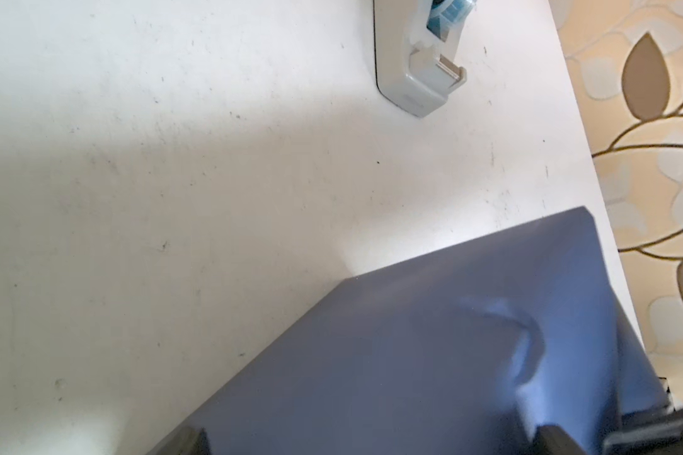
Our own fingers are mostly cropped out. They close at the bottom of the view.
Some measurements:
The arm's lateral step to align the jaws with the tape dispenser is 3.4 centimetres right.
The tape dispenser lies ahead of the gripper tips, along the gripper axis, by 23.6 centimetres.
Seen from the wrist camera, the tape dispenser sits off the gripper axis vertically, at 6.5 centimetres up.
